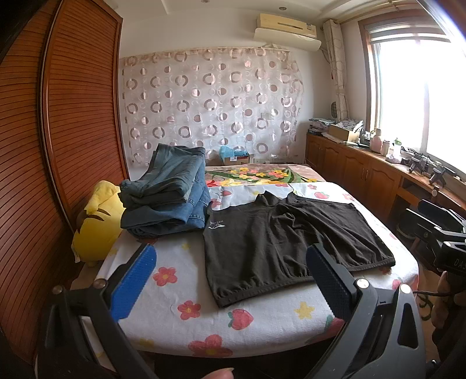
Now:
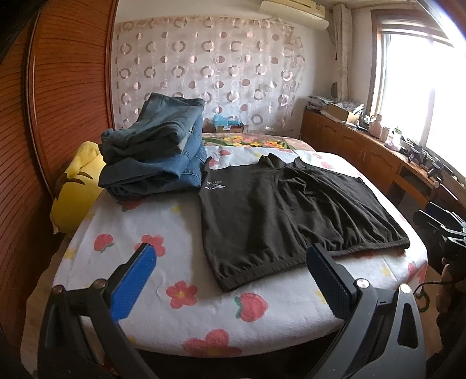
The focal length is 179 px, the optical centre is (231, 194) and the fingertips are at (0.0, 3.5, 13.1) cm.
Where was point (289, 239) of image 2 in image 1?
[274, 268]
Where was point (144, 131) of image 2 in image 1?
[156, 185]
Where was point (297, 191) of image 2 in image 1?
[287, 226]
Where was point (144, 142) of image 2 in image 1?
[156, 194]
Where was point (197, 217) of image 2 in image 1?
[201, 252]
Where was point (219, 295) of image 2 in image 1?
[217, 311]
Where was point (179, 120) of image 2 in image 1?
[183, 175]
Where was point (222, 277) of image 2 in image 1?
[219, 298]
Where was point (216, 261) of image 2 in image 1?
[215, 286]
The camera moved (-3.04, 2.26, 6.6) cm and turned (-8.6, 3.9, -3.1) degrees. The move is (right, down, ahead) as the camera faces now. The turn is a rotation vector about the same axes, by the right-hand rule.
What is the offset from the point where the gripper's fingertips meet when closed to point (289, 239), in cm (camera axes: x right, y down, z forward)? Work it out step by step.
Match in image 1: (274, 268)
Lens distortion: small
Corrected for the turn = (274, 268) rotated by (8.6, -3.9, 3.1) degrees = (256, 239)
Shift in x = 256 - 289 = -33 px
Pixels from centre = 256 - 231 = 25 px
Depth = (focal length * move right - pixels from centre * move ahead) / shift = (179 * (-3.04) - 25 * 6.6) / (-33) = (-544.16 - 165) / (-33) = -709.16 / (-33) = 21.5 cm
Right of the camera ~ 7.3 cm
Down from the camera ~ 5.8 cm
Offset = (right, down, depth) - fingertips = (7.3, 5.8, 21.5) - (0.0, 3.5, 13.1) = (7.3, 2.3, 8.4) cm
If I closed now, would that point be between the fingertips? no
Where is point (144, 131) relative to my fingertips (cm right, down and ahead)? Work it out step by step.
Match in image 1: (156, 185)
Lens distortion: too large to triangulate
Estimated depth ~ 23.4 cm
Right of the camera ~ -13.0 cm
Down from the camera ~ -9.3 cm
Offset = (right, down, depth) - fingertips = (-13.0, -9.3, 23.4) - (0.0, 3.5, 13.1) = (-13.0, -12.8, 10.3) cm
If I closed now, would that point be between the fingertips? no
